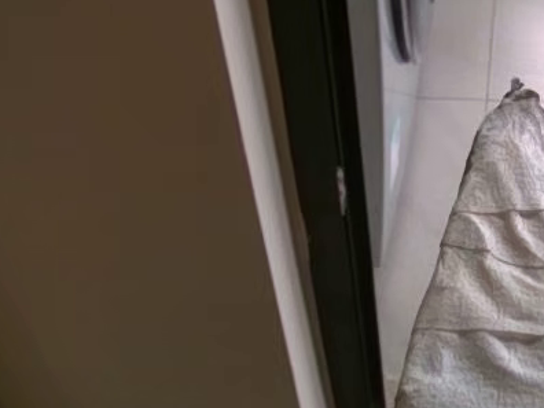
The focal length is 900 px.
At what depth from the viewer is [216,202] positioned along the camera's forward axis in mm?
678

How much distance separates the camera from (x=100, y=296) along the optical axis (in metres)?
0.79

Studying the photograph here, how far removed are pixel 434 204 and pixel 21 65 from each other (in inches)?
40.43

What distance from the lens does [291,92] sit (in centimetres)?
70.8

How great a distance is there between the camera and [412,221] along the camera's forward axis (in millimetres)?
1528

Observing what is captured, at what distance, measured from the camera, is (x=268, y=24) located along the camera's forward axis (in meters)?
0.67

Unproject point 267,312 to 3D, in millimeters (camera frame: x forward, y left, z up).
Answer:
(757, 0, -89)

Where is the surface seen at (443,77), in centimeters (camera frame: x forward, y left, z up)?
(181.9, -35.4, 26.3)

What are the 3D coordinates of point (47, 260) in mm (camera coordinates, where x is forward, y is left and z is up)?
(772, 173, -44)

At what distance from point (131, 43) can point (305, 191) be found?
24.6cm

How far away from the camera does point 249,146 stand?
64.9 centimetres

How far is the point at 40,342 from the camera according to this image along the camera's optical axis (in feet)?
2.83

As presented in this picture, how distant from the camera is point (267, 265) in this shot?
71.8 centimetres

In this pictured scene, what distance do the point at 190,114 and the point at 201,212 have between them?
94 mm

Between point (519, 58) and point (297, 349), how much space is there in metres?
1.20

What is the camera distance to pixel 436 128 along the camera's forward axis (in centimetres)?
171.1
